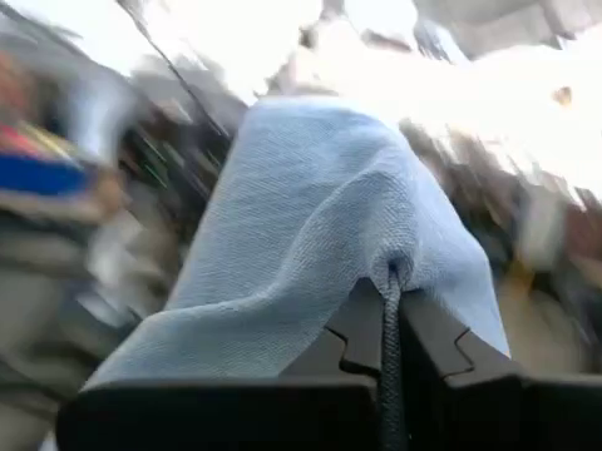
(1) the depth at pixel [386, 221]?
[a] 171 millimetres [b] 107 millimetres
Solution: [b] 107 millimetres
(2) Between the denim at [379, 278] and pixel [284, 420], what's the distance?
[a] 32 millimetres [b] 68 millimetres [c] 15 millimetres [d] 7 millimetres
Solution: [b] 68 millimetres
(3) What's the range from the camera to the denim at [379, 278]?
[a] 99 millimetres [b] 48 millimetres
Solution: [a] 99 millimetres
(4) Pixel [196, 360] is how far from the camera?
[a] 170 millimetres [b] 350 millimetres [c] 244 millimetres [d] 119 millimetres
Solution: [d] 119 millimetres
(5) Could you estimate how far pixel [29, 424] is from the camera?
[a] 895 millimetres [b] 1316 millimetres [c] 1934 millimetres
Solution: [a] 895 millimetres
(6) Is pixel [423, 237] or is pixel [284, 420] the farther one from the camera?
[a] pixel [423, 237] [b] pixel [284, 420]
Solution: [a] pixel [423, 237]
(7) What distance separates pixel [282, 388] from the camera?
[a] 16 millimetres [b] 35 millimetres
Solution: [b] 35 millimetres
